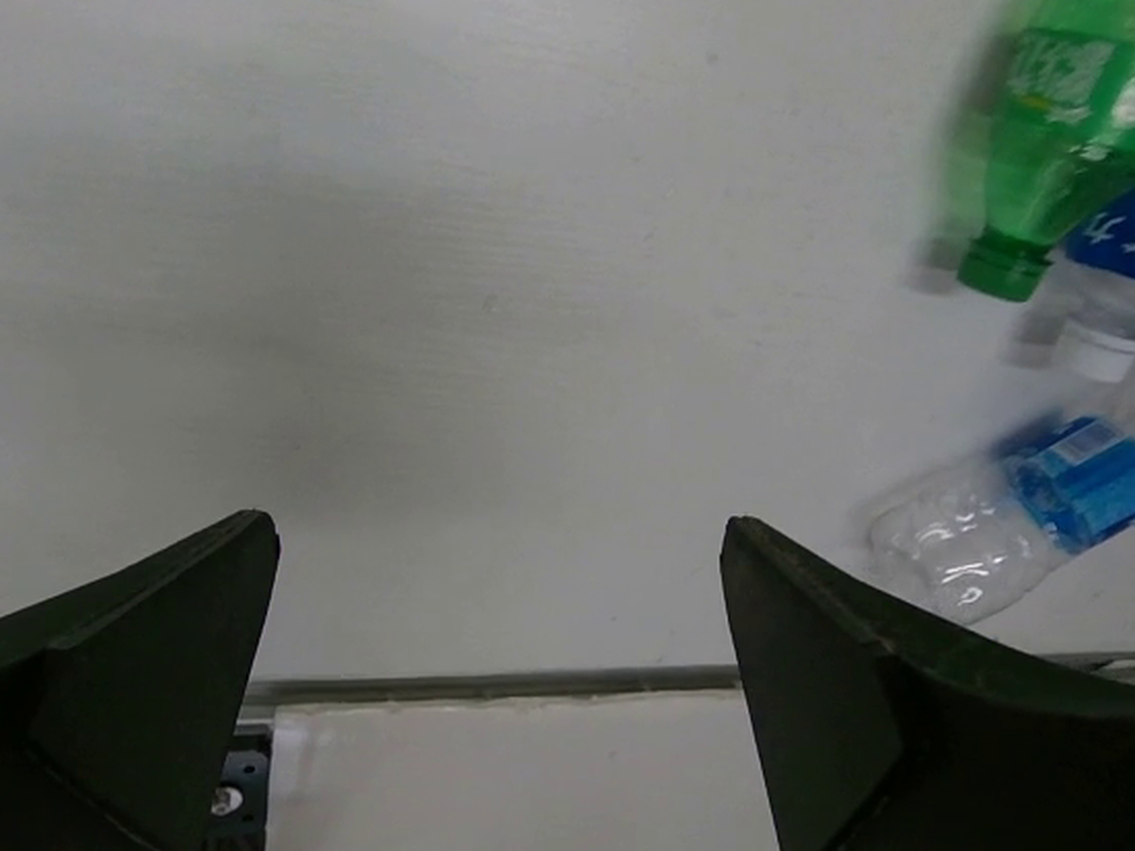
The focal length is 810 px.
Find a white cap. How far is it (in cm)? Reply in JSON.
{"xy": [1103, 356], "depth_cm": 35.0}
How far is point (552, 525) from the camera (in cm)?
38.4
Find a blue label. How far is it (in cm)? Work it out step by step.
Position in the image: (1084, 479)
Edges: (1059, 429), (1114, 532)
Size in the image = sqrt((1114 - 1059)^2 + (532 - 429)^2) = 117 px
True size: about 5.5 cm
Distance = focal length * true size / size in the image = 810 * 5.5 / 117 = 38.1 cm
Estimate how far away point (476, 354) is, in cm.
33.0
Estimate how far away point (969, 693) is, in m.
0.068
